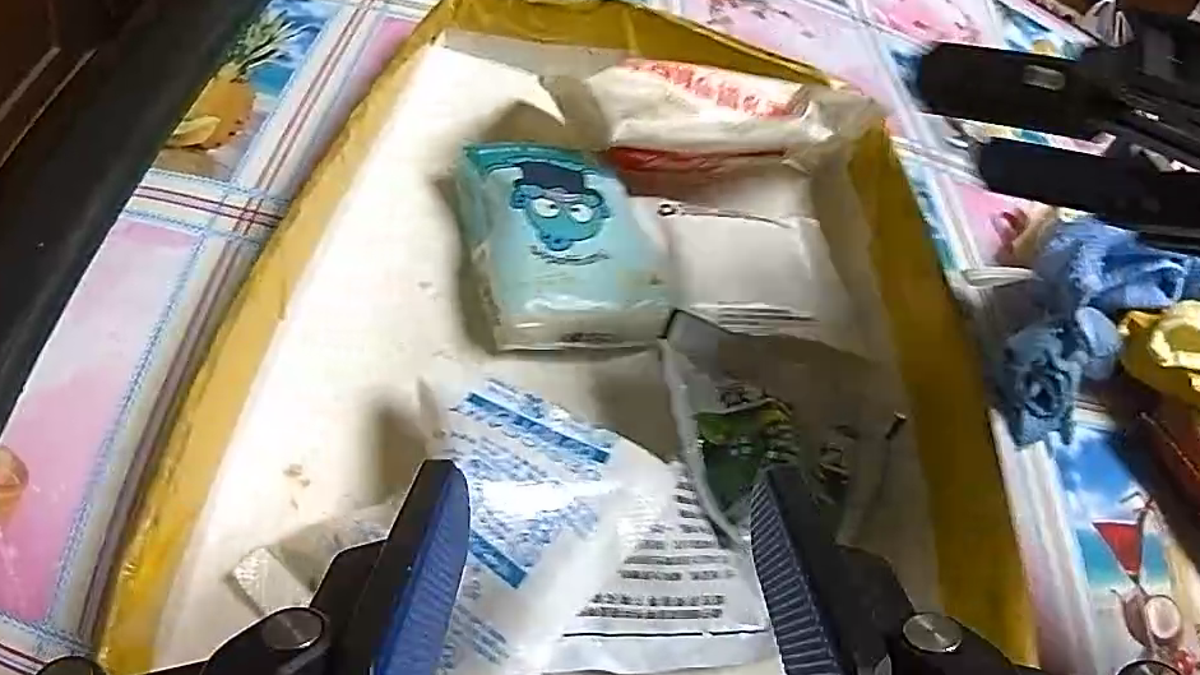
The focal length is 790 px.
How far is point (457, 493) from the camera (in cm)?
11.3
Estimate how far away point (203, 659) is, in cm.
13.9
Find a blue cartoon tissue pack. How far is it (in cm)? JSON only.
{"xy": [569, 272], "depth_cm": 22.0}
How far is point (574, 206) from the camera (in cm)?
23.6
